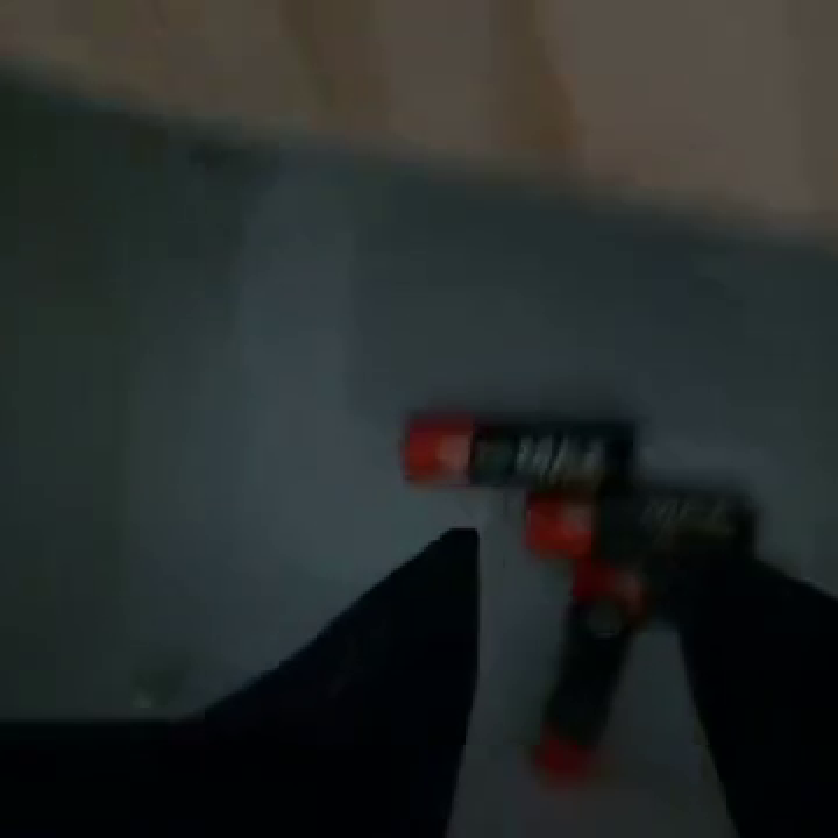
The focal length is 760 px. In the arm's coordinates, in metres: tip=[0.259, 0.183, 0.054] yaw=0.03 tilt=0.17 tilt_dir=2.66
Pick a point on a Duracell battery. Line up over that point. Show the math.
Duracell battery: pixel (464, 452)
Going straight down, the gripper lands at: (597, 436)
Offset right in the image ≈ -0.028 m
Offset up in the image ≈ -0.004 m
Image right, in the arm's axes = (cos(yaw), sin(yaw)) = (cos(0.03), sin(0.03)) = (1.000, 0.030)
Image up, in the arm's axes = (-sin(yaw), cos(yaw)) = (-0.030, 1.000)
Move = offset right * image right + offset up * image up = -0.028 * (1.000, 0.030) + (-0.004) * (-0.030, 1.000) = (-0.028, -0.005) m
New position = tip + move = (0.259, 0.183) + (-0.028, -0.005) = (0.231, 0.178) m
Distance to move = sqrt((-0.028)^2 + (-0.005)^2) = 0.028 m
Already lined up (within 0.02 m)? 0.028 >= 0.02, so no
